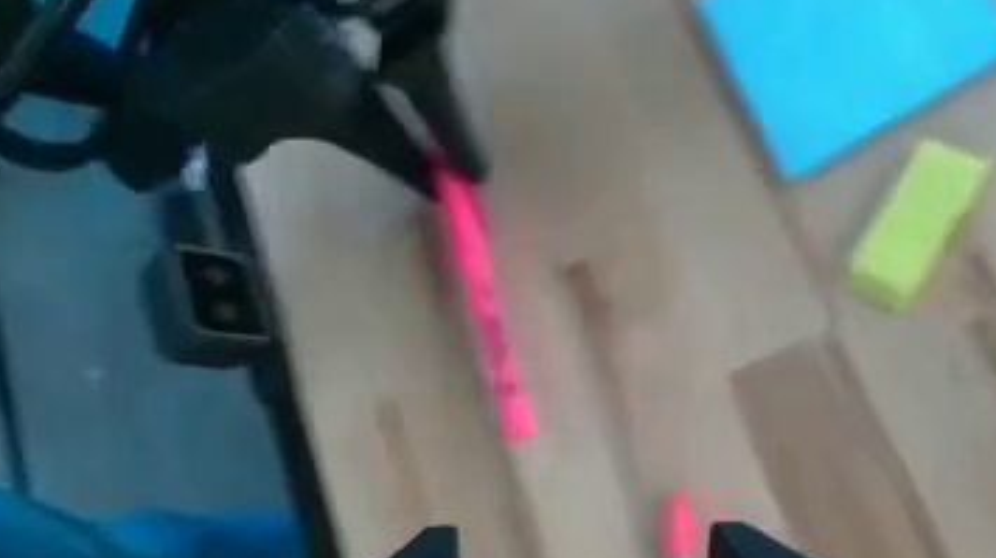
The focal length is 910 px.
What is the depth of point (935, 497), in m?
0.28
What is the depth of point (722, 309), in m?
0.31
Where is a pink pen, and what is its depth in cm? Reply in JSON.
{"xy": [467, 231], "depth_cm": 35.4}
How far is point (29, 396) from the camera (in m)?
2.02
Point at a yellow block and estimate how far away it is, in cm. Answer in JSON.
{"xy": [938, 189], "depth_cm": 27.7}
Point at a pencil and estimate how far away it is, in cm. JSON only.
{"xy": [677, 514], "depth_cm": 31.5}
